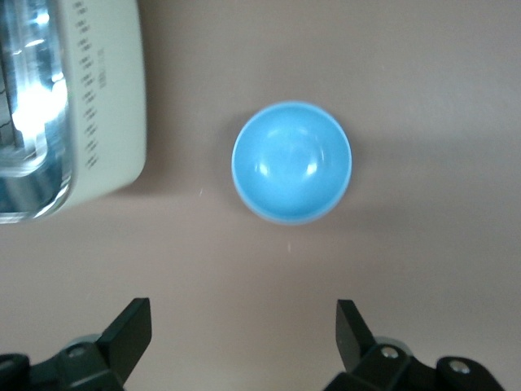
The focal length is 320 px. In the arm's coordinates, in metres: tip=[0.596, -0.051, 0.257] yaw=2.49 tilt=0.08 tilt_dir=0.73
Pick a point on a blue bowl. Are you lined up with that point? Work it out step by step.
Blue bowl: at (291, 151)
Where the gripper would land: (258, 212)
Offset right in the image ≈ 0.044 m
Offset up in the image ≈ 0.081 m
Image right, in the arm's axes = (cos(yaw), sin(yaw)) = (cos(2.49), sin(2.49)) = (-0.795, 0.606)
Image up, in the arm's axes = (-sin(yaw), cos(yaw)) = (-0.606, -0.795)
Move = offset right * image right + offset up * image up = 0.044 * (-0.795, 0.606) + 0.081 * (-0.606, -0.795) = (-0.084, -0.038) m
Goal = tip + move = (0.596, -0.051) + (-0.084, -0.038) = (0.512, -0.089) m
Length of the move = sqrt((-0.084)^2 + (-0.038)^2) = 0.092 m
Lined up (within 0.02 m)? 0.092 >= 0.02, so no
